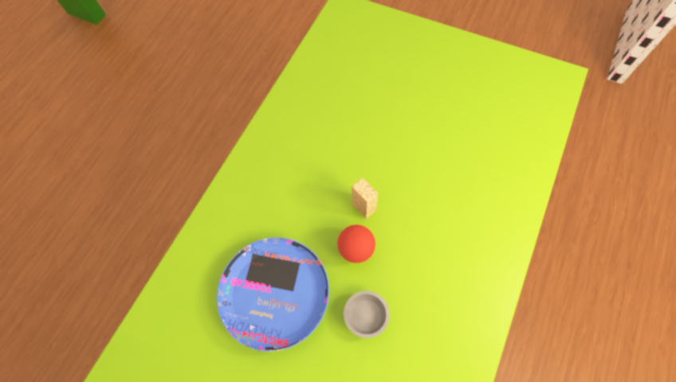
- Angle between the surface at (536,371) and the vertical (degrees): 90
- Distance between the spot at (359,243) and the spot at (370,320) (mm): 113
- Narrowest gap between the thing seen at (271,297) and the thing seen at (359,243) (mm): 30
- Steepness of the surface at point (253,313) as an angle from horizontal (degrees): 0
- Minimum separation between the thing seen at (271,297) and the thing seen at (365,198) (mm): 99
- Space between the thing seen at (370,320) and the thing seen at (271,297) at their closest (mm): 24
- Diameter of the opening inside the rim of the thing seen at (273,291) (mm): 159
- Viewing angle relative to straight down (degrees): 24
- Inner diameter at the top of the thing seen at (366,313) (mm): 55
